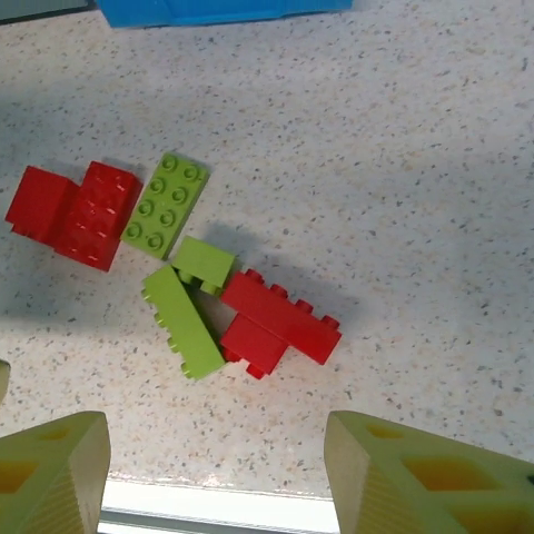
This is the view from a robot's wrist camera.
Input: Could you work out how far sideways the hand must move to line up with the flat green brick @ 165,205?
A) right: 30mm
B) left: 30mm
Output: B) left: 30mm
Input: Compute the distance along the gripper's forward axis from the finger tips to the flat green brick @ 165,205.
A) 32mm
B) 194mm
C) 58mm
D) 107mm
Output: B) 194mm
